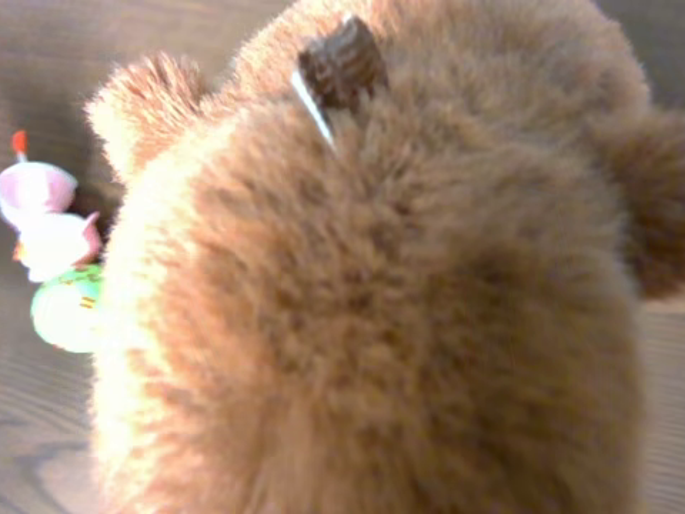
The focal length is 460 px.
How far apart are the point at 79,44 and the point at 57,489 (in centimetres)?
38.7

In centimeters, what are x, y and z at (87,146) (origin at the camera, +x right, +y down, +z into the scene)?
(-22.3, -9.7, 41.7)

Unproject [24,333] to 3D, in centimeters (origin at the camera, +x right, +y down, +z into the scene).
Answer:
(-27.7, 6.7, 41.8)

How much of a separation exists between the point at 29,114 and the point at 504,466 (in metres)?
0.51

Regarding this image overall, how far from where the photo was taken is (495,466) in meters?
0.06

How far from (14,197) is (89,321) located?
4.74 inches

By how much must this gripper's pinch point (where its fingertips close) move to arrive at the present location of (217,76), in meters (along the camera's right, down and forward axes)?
(-0.109, -0.185, 0.296)

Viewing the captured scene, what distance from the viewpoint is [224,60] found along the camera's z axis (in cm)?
39.2

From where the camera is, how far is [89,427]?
1.303ft

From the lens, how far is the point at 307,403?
6.6cm

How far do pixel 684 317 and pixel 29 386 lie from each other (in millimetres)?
520

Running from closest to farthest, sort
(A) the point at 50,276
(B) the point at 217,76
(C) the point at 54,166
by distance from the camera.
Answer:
(A) the point at 50,276, (B) the point at 217,76, (C) the point at 54,166

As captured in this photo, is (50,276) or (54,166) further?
(54,166)

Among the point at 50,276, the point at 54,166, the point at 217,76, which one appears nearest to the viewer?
the point at 50,276

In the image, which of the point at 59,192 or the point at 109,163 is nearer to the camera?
the point at 59,192

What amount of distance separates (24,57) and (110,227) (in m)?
0.19

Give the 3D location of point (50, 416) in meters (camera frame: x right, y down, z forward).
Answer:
(-0.248, 0.136, 0.406)

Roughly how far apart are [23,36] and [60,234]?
8.62 inches

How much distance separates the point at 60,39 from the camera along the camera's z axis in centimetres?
43.2

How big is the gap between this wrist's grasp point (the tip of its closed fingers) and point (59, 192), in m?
0.38

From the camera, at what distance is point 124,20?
0.42 metres

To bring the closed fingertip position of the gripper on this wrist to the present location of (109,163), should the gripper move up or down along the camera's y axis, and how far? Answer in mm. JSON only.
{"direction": "up", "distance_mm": 116}

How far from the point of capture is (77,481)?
1.300 feet

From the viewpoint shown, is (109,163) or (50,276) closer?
(50,276)

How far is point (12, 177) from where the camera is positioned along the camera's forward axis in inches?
14.72

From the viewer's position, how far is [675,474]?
0.29 metres
